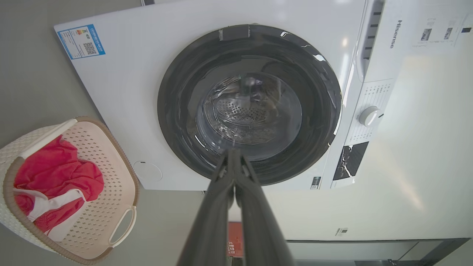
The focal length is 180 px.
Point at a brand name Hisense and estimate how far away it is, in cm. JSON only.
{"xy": [395, 34], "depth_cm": 41.2}
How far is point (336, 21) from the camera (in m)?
0.394
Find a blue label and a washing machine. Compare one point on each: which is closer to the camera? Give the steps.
Blue label: pixel (81, 41), depth ≈ 44.9 cm
Washing machine: pixel (121, 110), depth ≈ 55.4 cm
Comparison: 44.9 < 55.4
Closer: blue label
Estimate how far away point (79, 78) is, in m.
0.514
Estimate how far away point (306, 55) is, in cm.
41.7
